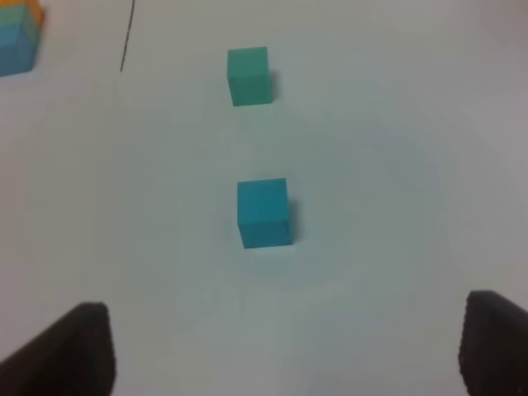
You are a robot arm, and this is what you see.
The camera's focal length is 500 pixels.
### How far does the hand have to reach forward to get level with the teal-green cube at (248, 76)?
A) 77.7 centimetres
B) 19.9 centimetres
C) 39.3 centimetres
C

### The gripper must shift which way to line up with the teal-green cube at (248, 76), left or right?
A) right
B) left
B

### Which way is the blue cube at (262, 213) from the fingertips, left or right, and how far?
Left 0.3 centimetres

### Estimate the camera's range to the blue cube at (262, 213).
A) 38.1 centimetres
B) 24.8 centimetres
A

